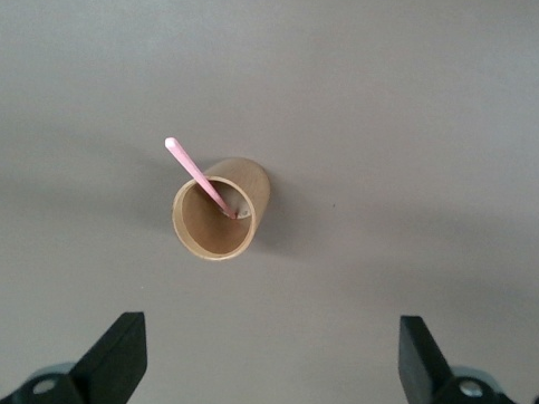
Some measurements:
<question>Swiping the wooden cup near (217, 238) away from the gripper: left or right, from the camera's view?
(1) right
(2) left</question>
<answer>(2)</answer>
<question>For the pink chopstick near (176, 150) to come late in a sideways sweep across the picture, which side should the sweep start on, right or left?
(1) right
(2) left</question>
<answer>(1)</answer>
